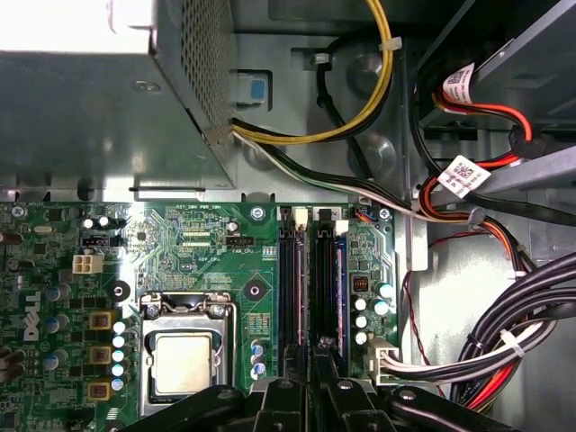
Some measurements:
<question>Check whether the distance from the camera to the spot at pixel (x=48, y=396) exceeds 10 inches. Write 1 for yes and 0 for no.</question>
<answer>0</answer>
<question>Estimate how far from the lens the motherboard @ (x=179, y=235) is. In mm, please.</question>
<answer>201 millimeters</answer>
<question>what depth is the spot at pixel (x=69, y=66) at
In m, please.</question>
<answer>0.067 meters</answer>
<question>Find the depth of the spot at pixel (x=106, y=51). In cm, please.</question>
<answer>6.3 centimeters</answer>
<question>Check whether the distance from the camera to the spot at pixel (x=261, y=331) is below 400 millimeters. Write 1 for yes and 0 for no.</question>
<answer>1</answer>
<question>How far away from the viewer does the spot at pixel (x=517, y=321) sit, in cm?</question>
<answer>15.4 centimeters</answer>
